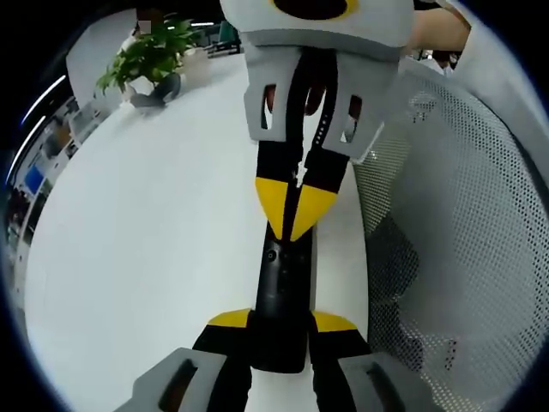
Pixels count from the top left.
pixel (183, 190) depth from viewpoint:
19.2 centimeters
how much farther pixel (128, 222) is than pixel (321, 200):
5.6 centimeters
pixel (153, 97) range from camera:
30.5 centimeters
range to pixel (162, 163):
22.0 centimeters
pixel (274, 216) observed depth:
12.8 centimeters
